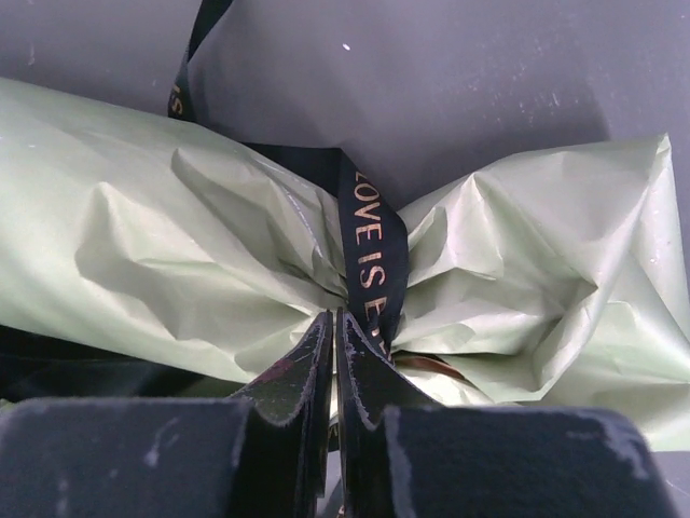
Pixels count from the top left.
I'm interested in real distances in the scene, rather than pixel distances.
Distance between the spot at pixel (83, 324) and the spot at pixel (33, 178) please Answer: 51 mm
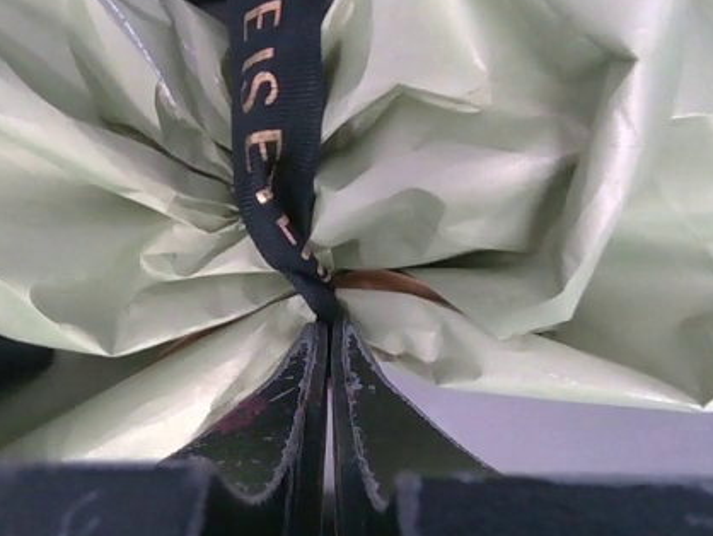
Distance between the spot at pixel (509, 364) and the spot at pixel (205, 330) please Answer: 70 mm
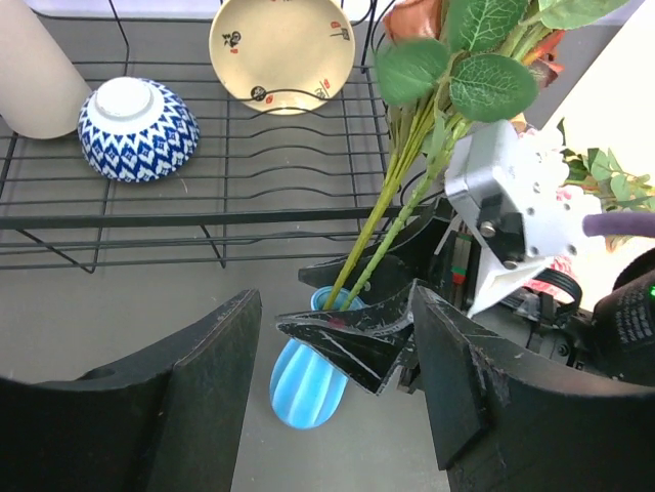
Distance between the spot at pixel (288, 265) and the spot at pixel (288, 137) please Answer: 157 mm
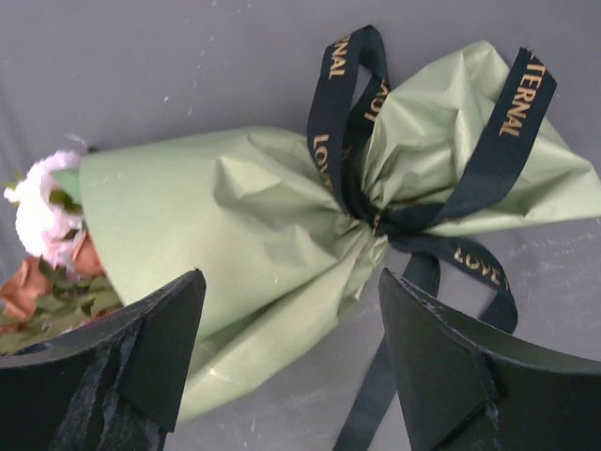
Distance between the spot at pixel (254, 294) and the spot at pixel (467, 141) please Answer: 152 mm
